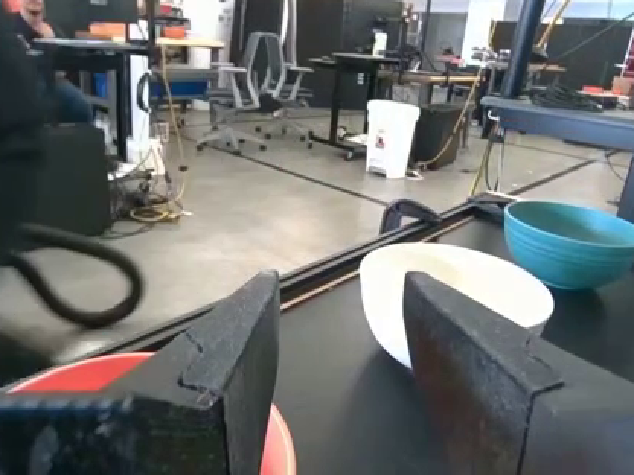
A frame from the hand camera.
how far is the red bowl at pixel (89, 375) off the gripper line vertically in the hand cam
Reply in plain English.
Shift 11.3cm down to line up.

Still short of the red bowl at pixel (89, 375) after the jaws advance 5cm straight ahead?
yes

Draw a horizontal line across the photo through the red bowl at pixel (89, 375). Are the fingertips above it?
Yes.

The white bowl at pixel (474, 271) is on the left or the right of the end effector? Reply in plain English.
For the white bowl at pixel (474, 271), it's right.

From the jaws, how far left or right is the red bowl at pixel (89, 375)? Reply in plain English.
I'd say 11.8cm to the left.

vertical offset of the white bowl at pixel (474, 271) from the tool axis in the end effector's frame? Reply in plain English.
It's 15.2cm down in the gripper's frame.

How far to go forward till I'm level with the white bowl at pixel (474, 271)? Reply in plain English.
Roughly 30.4cm.

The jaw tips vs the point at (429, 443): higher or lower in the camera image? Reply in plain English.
In the camera image, the jaw tips appear higher than the point at (429, 443).

